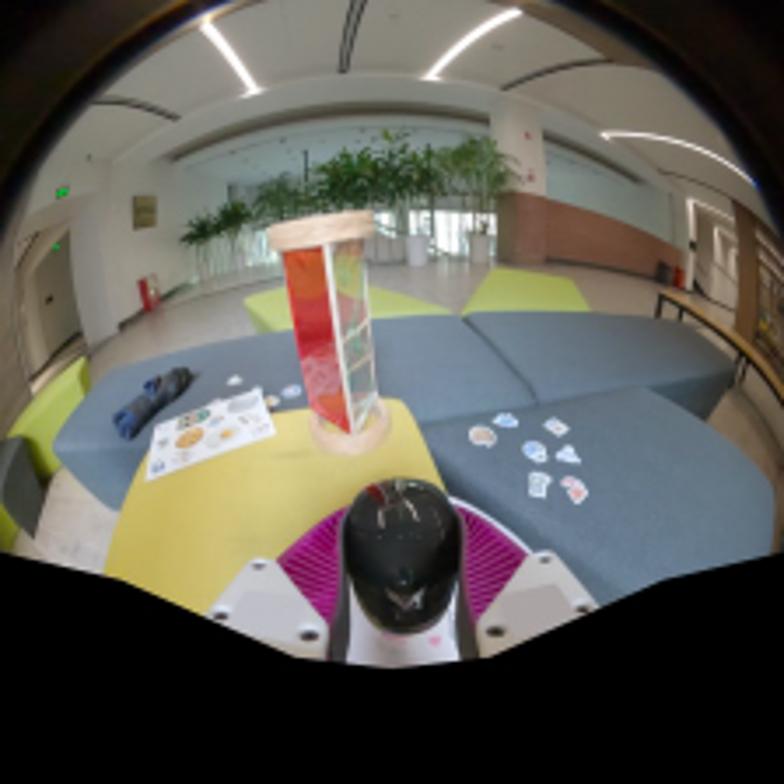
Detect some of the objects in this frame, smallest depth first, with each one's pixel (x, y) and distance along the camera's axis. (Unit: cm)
- small paper sticker: [537, 484], 34.9 cm
- small paper sticker: [565, 453], 38.6 cm
- small paper sticker: [537, 449], 40.0 cm
- small paper sticker: [484, 435], 43.9 cm
- dark blue folded umbrella: [162, 390], 53.9 cm
- blue upholstered bench: [435, 365], 64.3 cm
- blue upholstered bench: [561, 355], 66.6 cm
- lime green bench: [267, 313], 105.4 cm
- lime green bench: [502, 288], 117.2 cm
- green potted plant: [477, 169], 333.5 cm
- red fire extinguisher: [148, 288], 373.6 cm
- green potted plant: [201, 232], 478.5 cm

